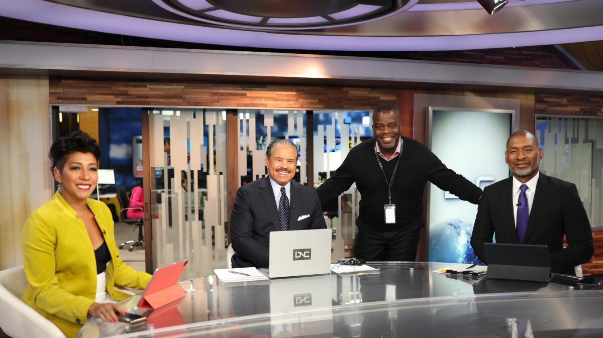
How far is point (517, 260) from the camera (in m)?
2.273
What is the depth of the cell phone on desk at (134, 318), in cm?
173.0
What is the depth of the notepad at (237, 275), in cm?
240.4
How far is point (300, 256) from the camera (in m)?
2.344
